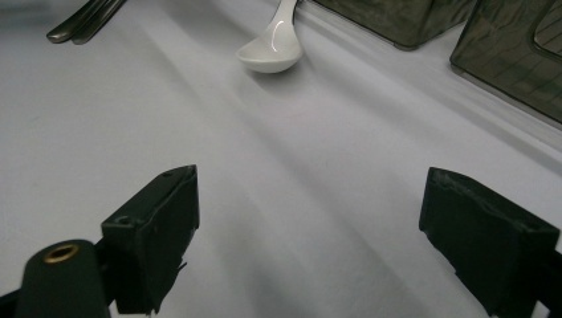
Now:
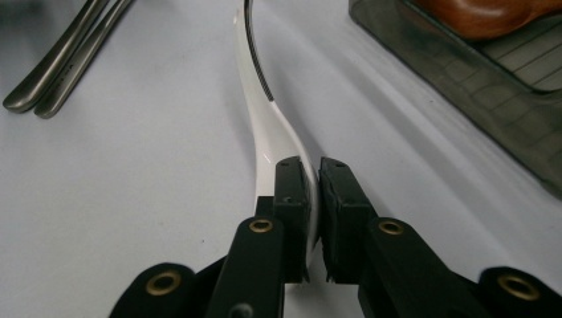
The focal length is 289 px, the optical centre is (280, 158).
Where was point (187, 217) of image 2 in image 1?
[191, 76]
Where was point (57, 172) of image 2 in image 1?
[94, 67]
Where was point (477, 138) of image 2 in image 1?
[361, 31]
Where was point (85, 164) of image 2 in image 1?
[115, 62]
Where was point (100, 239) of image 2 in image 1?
[132, 91]
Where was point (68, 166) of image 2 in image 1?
[102, 64]
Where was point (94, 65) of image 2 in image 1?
[113, 19]
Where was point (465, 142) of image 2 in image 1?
[355, 33]
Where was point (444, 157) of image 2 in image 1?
[344, 39]
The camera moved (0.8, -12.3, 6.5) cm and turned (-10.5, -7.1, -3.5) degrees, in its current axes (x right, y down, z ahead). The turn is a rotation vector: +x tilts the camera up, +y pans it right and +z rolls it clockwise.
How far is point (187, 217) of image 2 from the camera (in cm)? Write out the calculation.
In image 1: (191, 76)
Lens distortion: small
Corrected for the turn = (191, 76) rotated by (10.5, 7.1, 3.5) degrees = (231, 14)
Shift in y = 14 - 217 = -203 px
Pixels from centre = 14 - 158 = -144 px
Depth = (focal length * move down - pixels from centre * move ahead) / shift = (289 * (-12.3) - (-144) * 6.5) / (-203) = (-3554.7 - (-936)) / (-203) = -2618.7 / (-203) = 12.9 cm
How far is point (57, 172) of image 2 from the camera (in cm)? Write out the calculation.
In image 1: (94, 67)
Lens distortion: small
Corrected for the turn = (94, 67) rotated by (10.5, 7.1, 3.5) degrees = (136, 3)
Shift in y = 3 - 172 = -169 px
Pixels from centre = 3 - 158 = -155 px
Depth = (focal length * move down - pixels from centre * move ahead) / shift = (289 * (-12.3) - (-155) * 6.5) / (-169) = (-3554.7 - (-1007.5)) / (-169) = -2547.2 / (-169) = 15.1 cm
